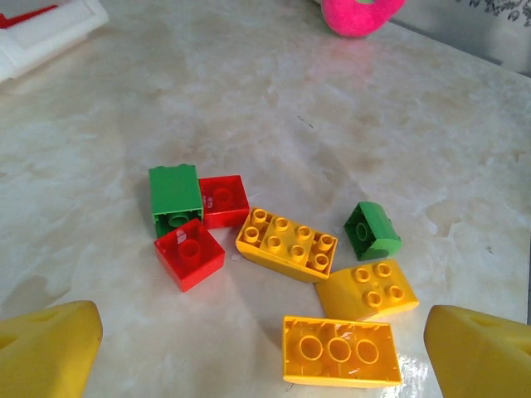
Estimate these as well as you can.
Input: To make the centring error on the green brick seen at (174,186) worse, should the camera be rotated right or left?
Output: right
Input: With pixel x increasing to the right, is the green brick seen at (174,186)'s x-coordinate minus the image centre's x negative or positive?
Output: negative
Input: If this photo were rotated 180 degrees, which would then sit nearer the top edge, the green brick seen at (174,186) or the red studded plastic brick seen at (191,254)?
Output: the red studded plastic brick
